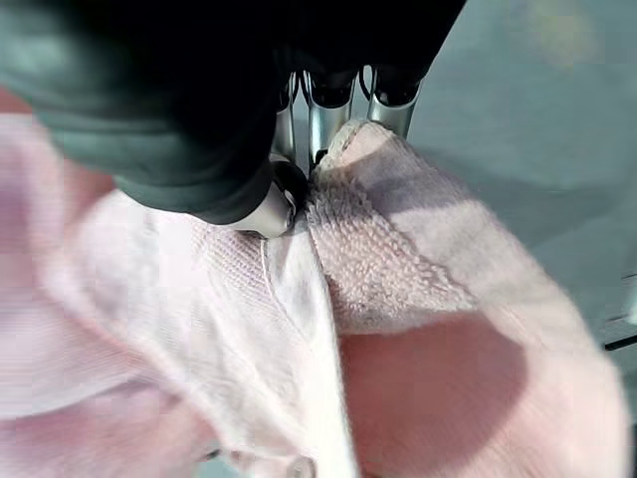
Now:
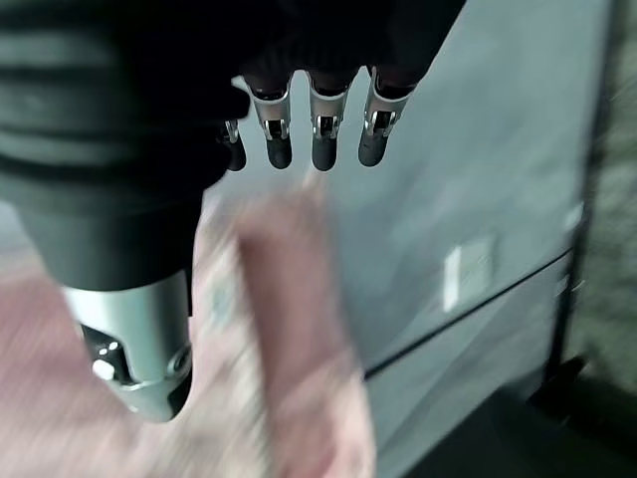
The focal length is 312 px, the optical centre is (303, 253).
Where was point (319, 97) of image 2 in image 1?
moved
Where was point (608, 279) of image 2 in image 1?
out of view
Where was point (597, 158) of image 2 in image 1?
out of view
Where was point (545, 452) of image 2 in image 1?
out of view
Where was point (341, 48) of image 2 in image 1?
on the gripper
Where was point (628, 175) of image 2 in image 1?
out of view
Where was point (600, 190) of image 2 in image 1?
out of view
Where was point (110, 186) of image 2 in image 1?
on the gripper
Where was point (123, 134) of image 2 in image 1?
on the gripper
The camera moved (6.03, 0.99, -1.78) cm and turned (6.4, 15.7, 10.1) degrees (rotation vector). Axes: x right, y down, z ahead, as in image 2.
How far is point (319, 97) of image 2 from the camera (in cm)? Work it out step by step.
In image 1: it moved, so can't triangulate
Depth by eye ≈ 13.1 cm
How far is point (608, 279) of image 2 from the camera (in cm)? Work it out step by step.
In image 1: out of view, so can't triangulate
Depth by eye ≈ 61.8 cm
